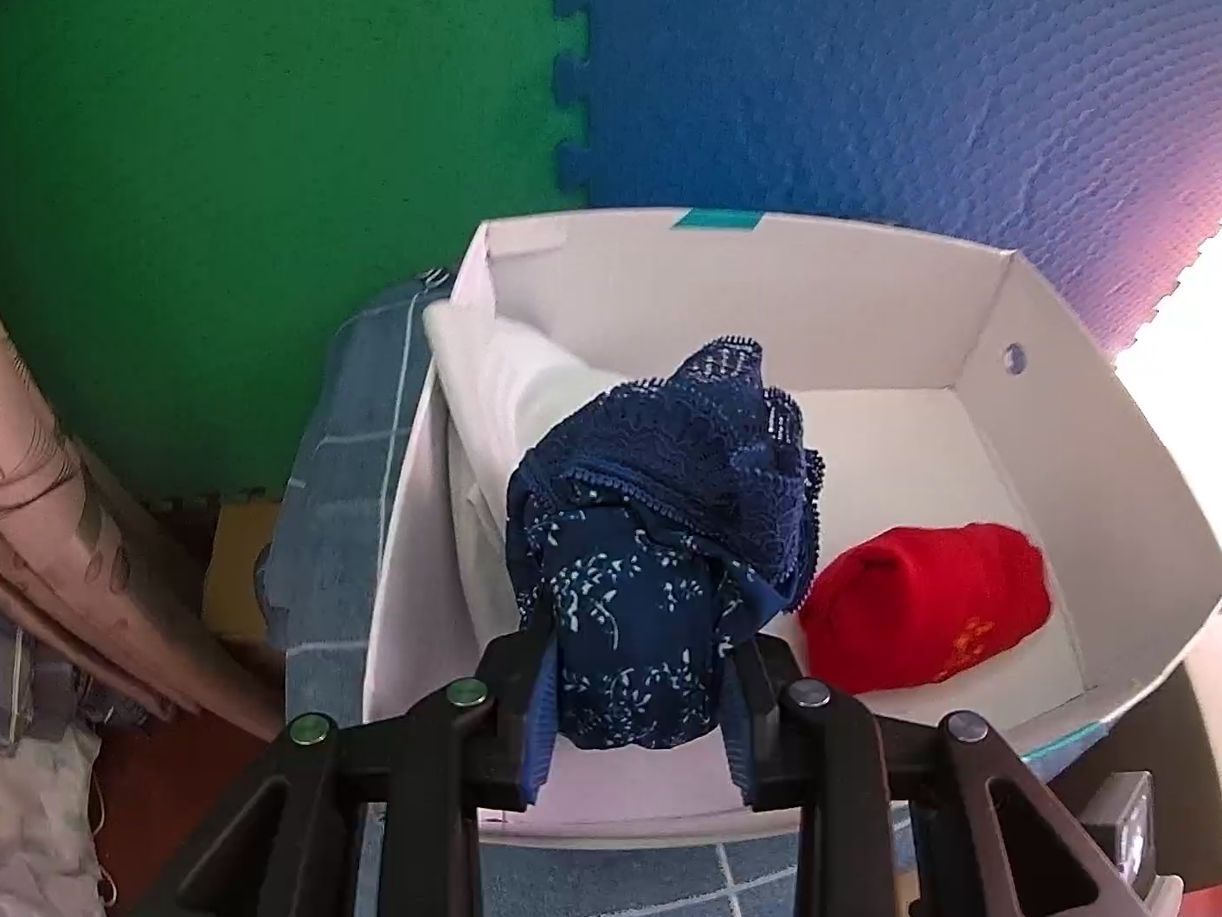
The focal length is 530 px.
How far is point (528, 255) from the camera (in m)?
0.209
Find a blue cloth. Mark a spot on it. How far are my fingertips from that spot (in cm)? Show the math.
Where the fingertips would meet: at (638, 584), depth ≈ 13.1 cm
Blue cloth: at (666, 508), depth ≈ 9.8 cm
Ahead = object depth - fingertip depth = 9.8 - 13.1 = -3.3 cm
Right of the fingertips ≈ 0.5 cm
Down from the fingertips ≈ -2.3 cm
Total distance = √(ahead² + right² + down²) = √((-3.3)² + 0.5² + (-2.3)²) = 4.1 cm
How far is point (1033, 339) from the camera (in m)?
0.234
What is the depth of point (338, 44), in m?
0.241
